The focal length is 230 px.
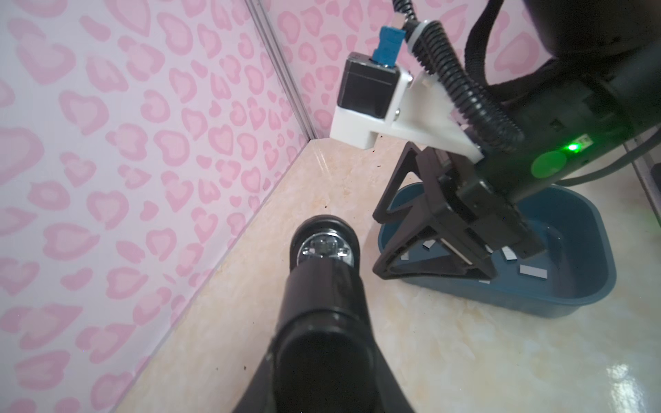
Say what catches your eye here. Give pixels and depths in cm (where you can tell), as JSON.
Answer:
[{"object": "stapler", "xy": [322, 293]}, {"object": "tray", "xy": [590, 296], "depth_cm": 22.3}]

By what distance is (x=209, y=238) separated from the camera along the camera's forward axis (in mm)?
577

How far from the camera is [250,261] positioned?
0.53 m

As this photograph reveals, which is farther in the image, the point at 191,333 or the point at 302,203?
the point at 302,203

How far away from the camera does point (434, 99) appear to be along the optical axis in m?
0.13

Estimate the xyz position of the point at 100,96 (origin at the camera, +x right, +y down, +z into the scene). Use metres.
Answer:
(-0.386, -0.179, 0.403)

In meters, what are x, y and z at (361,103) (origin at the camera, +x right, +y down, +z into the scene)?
(0.023, -0.056, 0.136)

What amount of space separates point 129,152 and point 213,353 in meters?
0.38

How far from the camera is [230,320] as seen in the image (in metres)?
0.45

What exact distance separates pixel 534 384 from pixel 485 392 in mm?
49

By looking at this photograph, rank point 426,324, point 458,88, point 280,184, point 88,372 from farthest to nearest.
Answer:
point 280,184 → point 88,372 → point 426,324 → point 458,88

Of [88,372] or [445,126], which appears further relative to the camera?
[88,372]

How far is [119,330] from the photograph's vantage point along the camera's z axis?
17.28 inches

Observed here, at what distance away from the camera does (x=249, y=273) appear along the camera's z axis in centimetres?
50.7

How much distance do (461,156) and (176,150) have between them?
55.0cm

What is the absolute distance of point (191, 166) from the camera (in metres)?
0.53

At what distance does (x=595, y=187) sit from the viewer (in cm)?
35.6

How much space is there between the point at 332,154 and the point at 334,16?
0.33 meters
